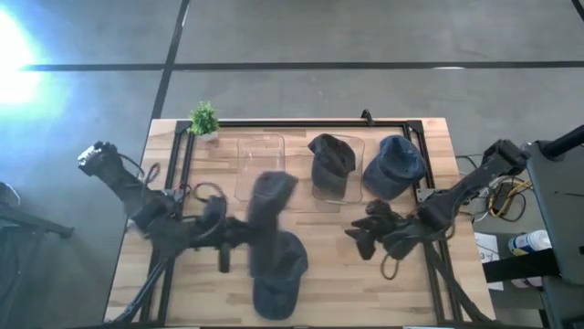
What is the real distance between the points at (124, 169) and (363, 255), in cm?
65.8
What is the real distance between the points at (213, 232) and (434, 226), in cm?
48.6
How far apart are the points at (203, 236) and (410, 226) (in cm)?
46.2
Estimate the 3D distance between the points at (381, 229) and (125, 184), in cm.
60.8
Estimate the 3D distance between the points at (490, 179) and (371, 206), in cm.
26.9
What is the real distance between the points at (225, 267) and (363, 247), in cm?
34.0
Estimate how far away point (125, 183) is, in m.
0.61
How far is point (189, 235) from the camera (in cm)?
58.2
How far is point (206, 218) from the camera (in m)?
0.57
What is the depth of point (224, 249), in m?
0.55
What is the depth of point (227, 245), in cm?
55.3
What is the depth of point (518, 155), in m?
0.69
